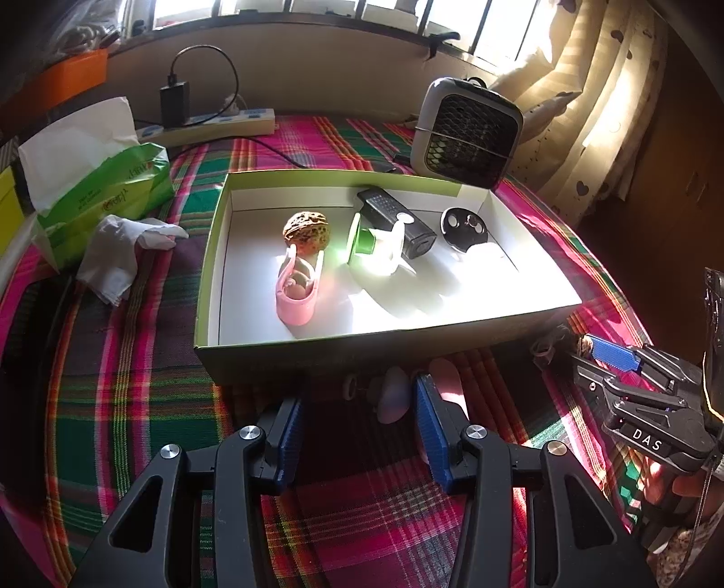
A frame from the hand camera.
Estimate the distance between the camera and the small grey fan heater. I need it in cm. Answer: about 24.2 cm
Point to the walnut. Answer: 307,229
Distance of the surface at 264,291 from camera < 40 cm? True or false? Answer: true
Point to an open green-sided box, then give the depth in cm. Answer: 210,255, 12.6 cm
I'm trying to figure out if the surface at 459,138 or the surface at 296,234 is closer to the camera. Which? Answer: the surface at 296,234
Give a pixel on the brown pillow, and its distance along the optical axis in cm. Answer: brown pillow not visible
